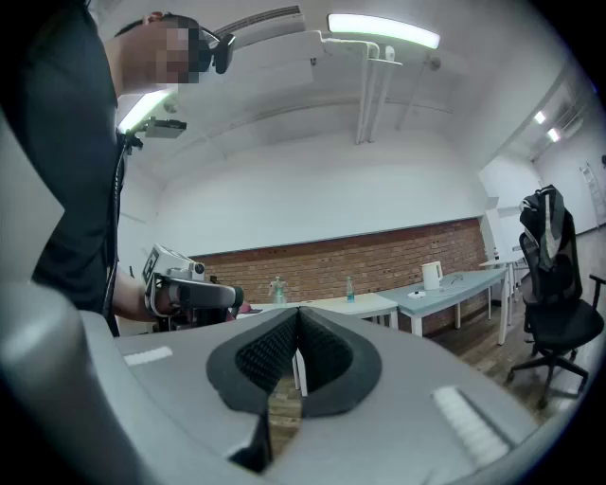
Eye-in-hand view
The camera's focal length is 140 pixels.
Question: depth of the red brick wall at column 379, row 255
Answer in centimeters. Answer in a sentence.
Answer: The red brick wall at column 379, row 255 sits about 151 centimeters away.

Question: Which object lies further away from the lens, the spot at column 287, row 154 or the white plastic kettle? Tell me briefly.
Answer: The spot at column 287, row 154.

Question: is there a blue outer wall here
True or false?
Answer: False.

